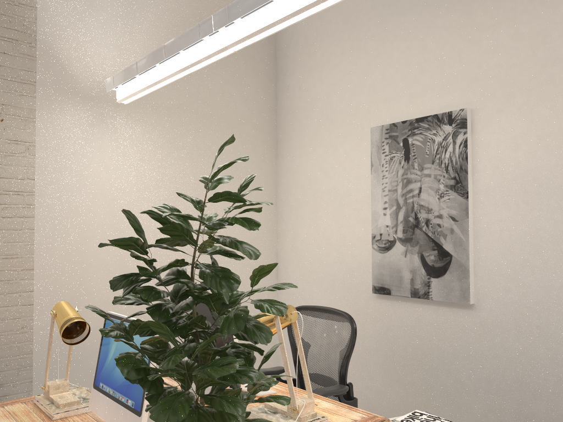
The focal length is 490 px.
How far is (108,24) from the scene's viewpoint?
3.34 meters

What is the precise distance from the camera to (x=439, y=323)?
311 cm

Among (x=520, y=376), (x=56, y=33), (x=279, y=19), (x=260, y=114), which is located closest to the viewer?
(x=279, y=19)

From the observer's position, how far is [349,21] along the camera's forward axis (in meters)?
3.72

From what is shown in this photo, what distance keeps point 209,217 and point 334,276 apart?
251cm

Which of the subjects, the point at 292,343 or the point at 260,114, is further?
the point at 260,114

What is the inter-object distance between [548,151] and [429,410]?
1750 millimetres

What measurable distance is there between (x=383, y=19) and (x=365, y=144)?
0.89 meters

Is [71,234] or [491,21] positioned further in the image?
[71,234]

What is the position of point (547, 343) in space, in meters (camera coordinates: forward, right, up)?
(2.63, 1.43, -0.68)

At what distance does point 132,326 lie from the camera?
43.8 inches

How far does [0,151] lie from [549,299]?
3.23 metres

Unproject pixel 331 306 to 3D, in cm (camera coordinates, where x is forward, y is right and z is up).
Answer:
(381, 39, -69)

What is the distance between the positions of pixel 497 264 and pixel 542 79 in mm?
1055

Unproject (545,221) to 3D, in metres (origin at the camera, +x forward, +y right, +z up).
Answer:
(2.65, 1.43, -0.01)

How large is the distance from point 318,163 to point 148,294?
2988 mm

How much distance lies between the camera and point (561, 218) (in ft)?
8.49

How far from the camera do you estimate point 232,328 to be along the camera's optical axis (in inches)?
40.1

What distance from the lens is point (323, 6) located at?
1.78 metres

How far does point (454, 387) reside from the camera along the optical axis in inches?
119

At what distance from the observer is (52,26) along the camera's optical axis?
10.2 feet

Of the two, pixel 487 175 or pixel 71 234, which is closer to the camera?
pixel 487 175

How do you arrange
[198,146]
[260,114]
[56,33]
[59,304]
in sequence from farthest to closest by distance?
[260,114] → [198,146] → [56,33] → [59,304]
